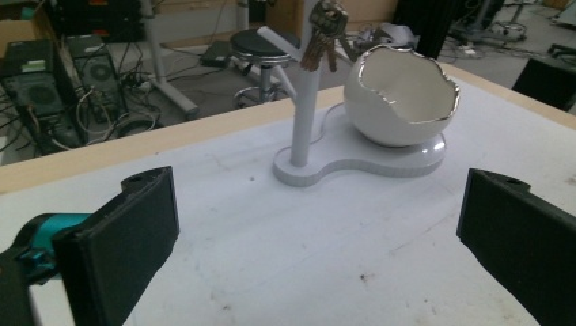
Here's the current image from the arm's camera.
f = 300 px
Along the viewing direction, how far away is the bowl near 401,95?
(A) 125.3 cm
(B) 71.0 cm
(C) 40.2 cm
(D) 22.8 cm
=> C
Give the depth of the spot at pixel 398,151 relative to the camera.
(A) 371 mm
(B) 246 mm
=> A
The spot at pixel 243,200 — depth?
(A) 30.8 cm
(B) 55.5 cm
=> A
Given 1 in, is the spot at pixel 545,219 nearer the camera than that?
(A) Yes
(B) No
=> B
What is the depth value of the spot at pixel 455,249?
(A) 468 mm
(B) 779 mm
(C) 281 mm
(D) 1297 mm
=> C
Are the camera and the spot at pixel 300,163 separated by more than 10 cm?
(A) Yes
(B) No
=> A
